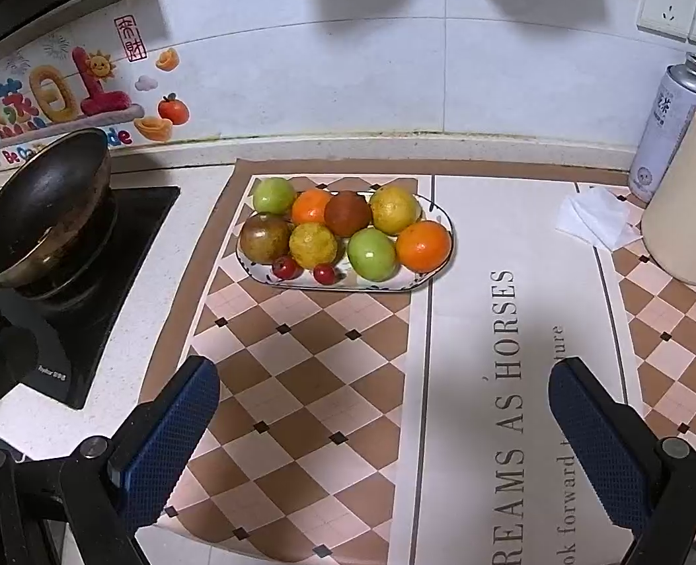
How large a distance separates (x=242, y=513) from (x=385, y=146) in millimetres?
527

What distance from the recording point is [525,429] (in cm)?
36.3

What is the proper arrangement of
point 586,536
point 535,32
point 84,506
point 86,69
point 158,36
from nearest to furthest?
1. point 84,506
2. point 586,536
3. point 535,32
4. point 158,36
5. point 86,69

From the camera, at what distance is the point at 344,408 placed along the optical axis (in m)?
0.407

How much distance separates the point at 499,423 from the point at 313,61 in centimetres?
50.4

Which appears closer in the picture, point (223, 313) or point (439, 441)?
point (439, 441)

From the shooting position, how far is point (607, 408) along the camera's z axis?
82 millimetres

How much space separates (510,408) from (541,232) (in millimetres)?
248

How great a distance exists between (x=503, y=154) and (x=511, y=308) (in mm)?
264

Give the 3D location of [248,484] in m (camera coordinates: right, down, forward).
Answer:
(-0.103, 0.206, 0.371)

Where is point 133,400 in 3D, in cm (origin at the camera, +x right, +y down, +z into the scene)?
(-26.4, 14.8, 43.7)

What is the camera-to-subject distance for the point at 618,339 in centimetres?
39.4

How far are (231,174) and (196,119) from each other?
0.114 metres

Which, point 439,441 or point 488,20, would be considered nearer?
point 439,441

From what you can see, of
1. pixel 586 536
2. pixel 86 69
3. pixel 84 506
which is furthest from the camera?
pixel 86 69

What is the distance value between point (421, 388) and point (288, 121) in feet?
1.438

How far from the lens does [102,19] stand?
448mm

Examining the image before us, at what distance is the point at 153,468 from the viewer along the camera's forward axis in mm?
80

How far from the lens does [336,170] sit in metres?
0.615

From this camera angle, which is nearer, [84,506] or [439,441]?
[84,506]

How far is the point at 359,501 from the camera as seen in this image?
1.150ft

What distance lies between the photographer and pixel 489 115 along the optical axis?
0.529 m

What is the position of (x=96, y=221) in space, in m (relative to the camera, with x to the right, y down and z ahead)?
(-0.362, -0.077, 0.501)
